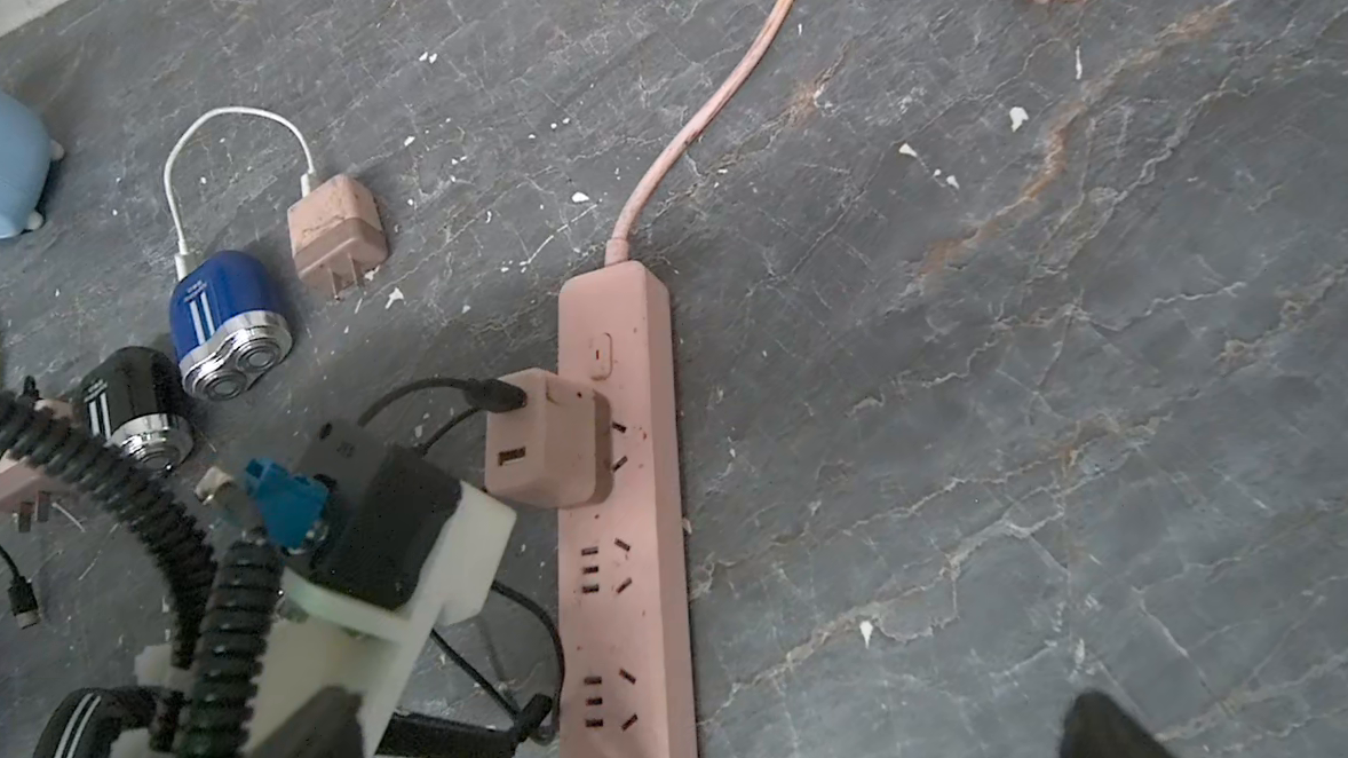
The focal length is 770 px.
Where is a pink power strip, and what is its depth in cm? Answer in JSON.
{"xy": [627, 630], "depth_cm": 28.4}
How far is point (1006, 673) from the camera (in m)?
0.269
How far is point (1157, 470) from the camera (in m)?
0.277
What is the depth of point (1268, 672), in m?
0.249
